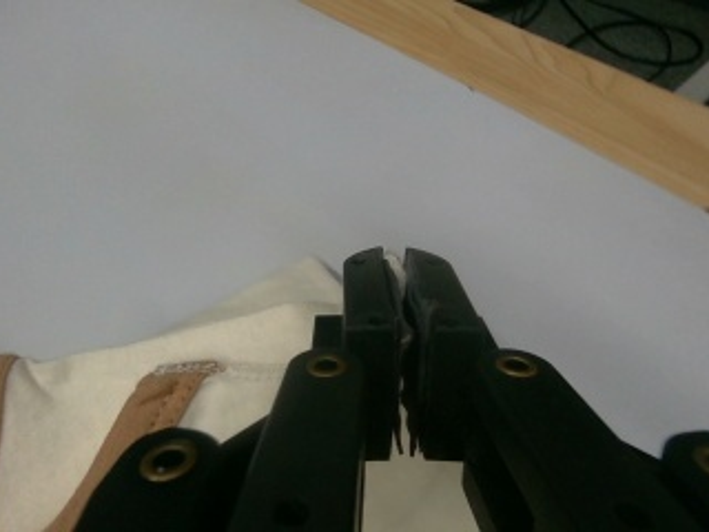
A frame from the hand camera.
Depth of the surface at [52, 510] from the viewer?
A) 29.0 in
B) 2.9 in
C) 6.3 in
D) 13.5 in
C
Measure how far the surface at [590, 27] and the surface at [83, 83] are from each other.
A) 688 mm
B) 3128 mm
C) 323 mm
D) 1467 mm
D
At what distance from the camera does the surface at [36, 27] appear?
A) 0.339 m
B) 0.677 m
A
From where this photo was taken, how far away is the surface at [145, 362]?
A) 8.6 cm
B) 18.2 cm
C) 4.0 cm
B
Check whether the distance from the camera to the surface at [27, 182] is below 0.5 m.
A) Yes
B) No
A
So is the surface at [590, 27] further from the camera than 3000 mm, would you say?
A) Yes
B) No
B
